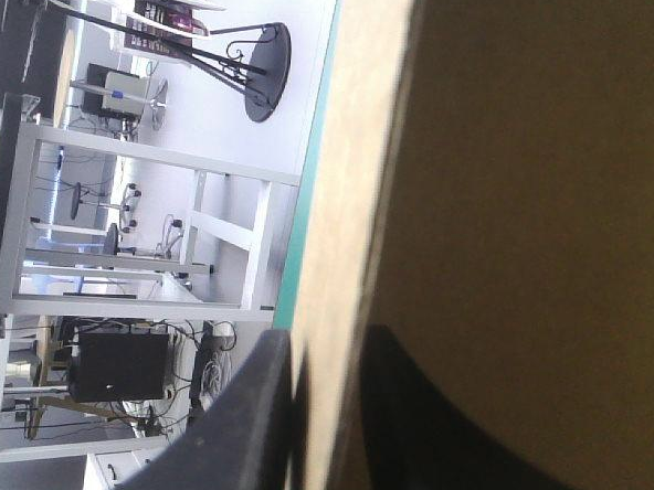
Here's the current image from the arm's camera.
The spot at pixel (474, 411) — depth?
0.147 m.
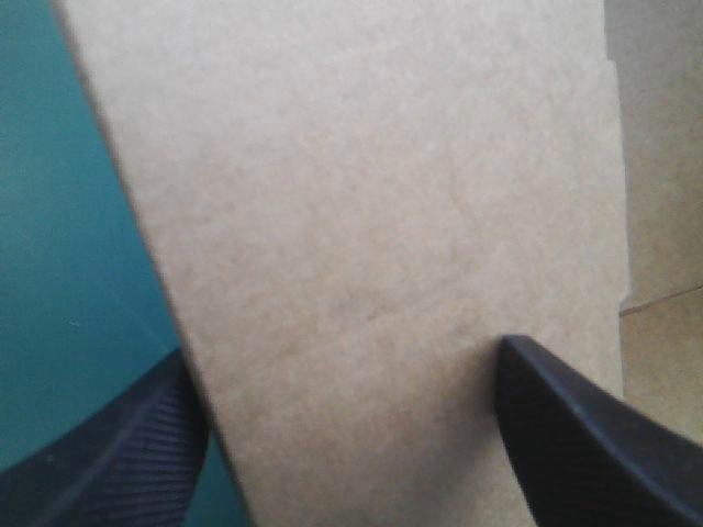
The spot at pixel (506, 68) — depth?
0.112 m.
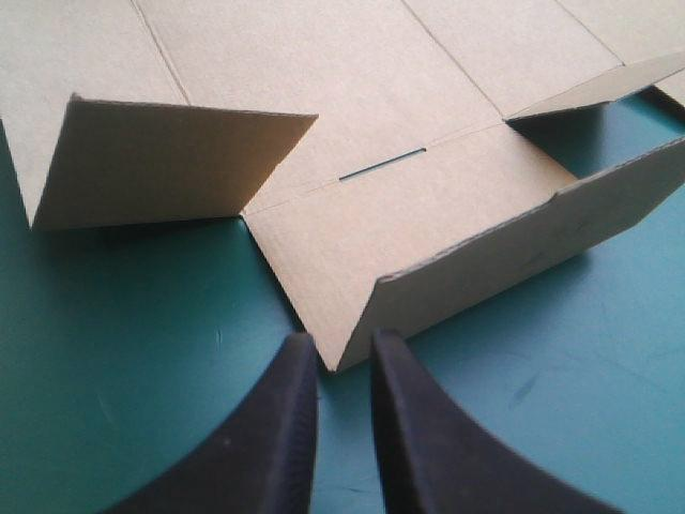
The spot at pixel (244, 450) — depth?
0.073 m.
